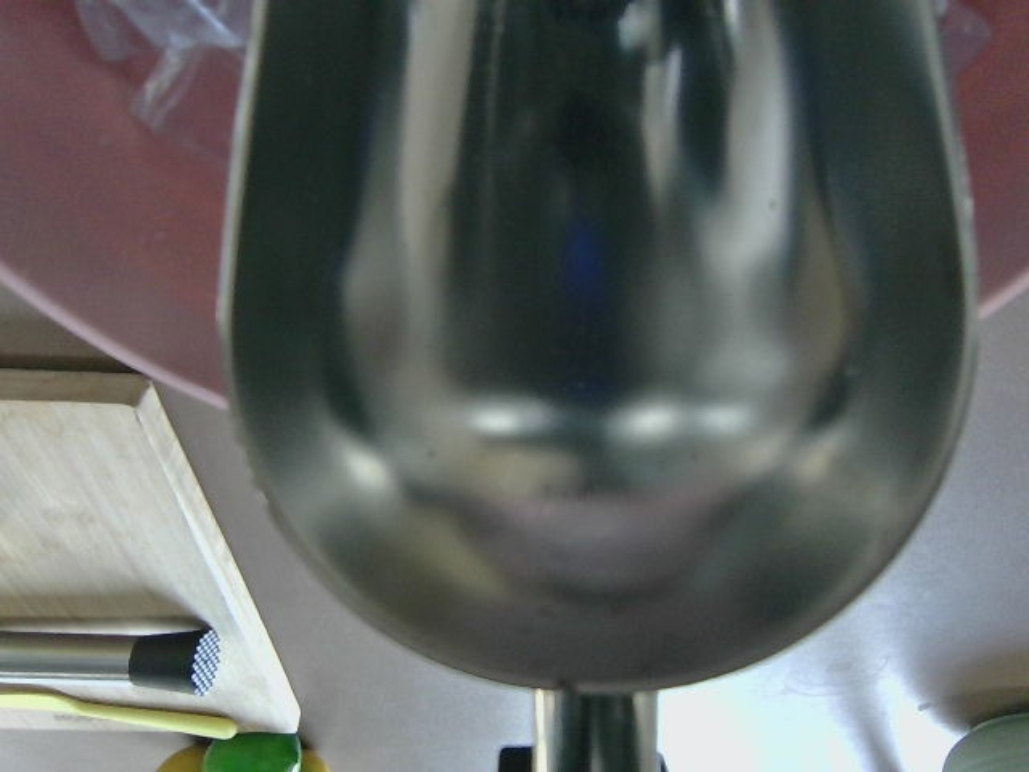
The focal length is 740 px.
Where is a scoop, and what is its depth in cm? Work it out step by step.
Pixel: (598, 298)
Opposite edges: (232, 386), (968, 386)
Apparent size = 968 - 232 = 736 px
Real size ≈ 11.2 cm
Depth = focal length · real size / apparent size = 740 · 11.2 / 736 = 11.3 cm
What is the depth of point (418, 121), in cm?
11.0
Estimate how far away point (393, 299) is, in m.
0.111
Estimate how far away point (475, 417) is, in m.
0.112
